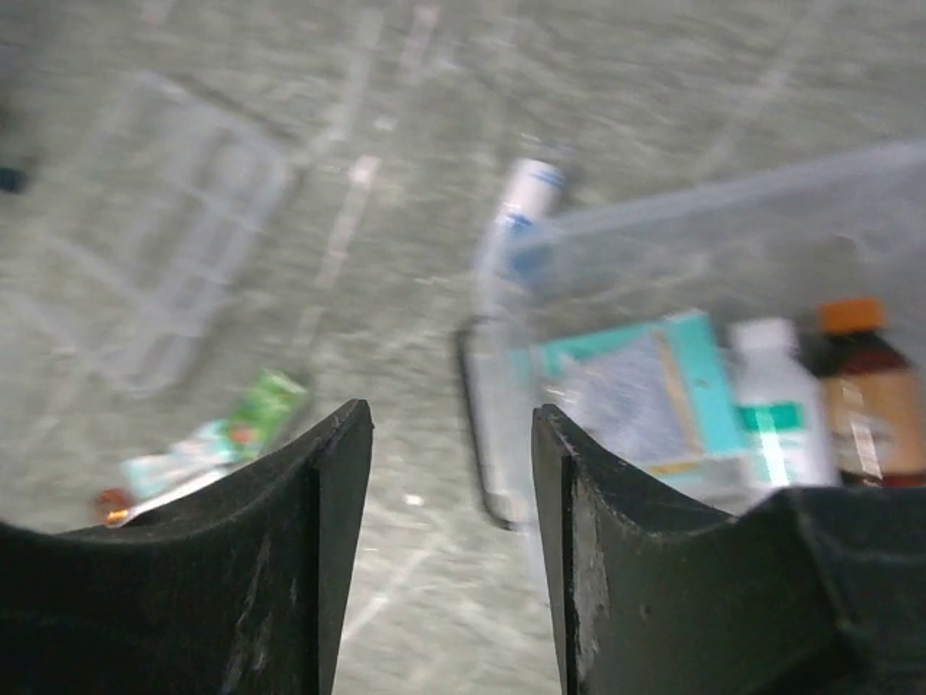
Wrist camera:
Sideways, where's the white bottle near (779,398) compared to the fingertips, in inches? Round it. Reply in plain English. Compared with the fingertips, the white bottle near (779,398) sits off to the side by 6 in to the right.
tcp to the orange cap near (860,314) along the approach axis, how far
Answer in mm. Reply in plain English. Depth-wise, along the approach, the orange cap near (860,314) lies in front of the fingers by 118 mm.
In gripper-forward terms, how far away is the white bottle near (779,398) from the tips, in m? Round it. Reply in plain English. Ignoring sideways offset, the white bottle near (779,398) is ahead of the fingertips along the tool axis by 0.08 m.
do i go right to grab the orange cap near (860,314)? yes
